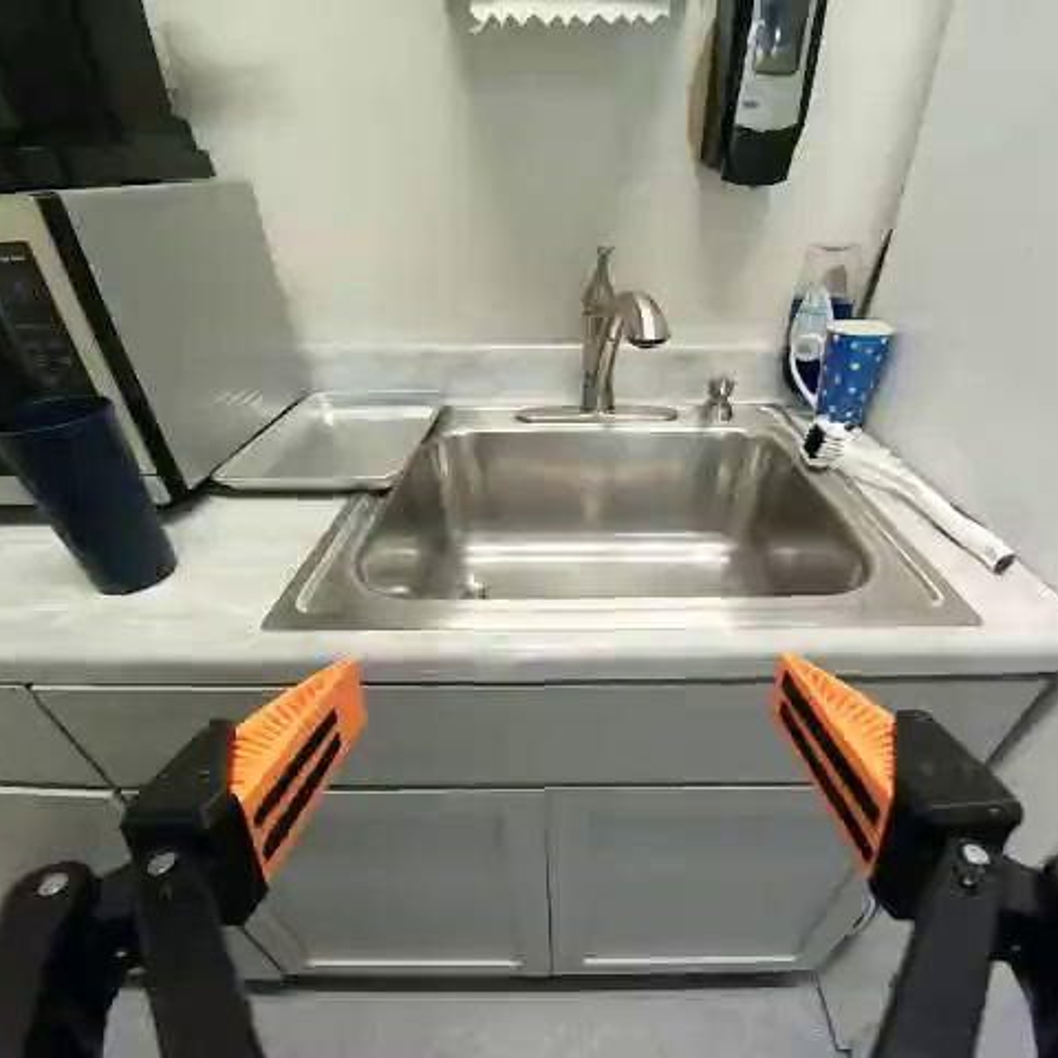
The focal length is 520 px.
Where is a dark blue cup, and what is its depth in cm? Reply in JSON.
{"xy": [62, 441], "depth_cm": 38.2}
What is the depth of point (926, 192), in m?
0.619
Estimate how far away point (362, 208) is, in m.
0.725
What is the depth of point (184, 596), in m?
0.461
